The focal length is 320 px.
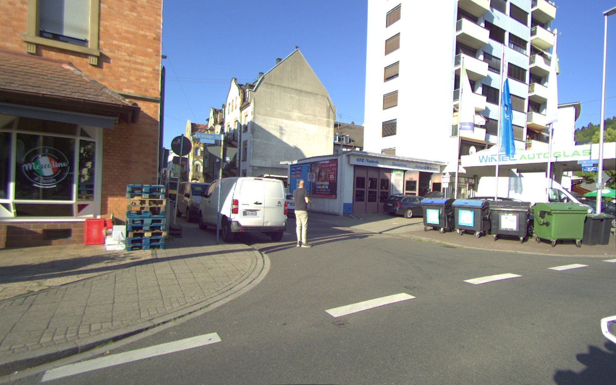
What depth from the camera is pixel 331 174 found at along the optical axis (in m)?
22.2

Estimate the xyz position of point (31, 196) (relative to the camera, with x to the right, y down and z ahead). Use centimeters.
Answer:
(-636, 3, 722)

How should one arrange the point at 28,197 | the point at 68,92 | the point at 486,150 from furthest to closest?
the point at 486,150
the point at 28,197
the point at 68,92

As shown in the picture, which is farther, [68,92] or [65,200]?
[65,200]

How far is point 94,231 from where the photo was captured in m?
7.70

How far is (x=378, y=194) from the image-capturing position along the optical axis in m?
23.1

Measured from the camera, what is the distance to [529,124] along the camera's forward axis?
3155cm

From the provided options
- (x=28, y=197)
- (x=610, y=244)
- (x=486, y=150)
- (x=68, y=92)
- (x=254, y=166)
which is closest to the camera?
(x=68, y=92)

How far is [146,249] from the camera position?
280 inches

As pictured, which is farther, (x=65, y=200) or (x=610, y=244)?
(x=610, y=244)

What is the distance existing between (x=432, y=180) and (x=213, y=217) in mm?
20231

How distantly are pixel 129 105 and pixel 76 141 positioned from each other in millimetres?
2038

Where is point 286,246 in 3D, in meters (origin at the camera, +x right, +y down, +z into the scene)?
(-0.65, 1.39, 8.77)

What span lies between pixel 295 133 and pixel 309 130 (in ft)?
7.01

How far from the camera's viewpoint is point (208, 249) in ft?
25.2

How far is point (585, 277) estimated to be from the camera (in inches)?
239

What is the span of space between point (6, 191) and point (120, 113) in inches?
113

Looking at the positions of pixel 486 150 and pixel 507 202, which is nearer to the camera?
pixel 507 202

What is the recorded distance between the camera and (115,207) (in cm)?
816

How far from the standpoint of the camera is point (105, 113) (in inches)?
275

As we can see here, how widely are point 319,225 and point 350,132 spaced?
57356mm

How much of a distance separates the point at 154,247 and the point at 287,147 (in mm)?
34028

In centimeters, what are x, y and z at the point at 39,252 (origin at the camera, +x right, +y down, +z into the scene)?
(-558, 113, 650)
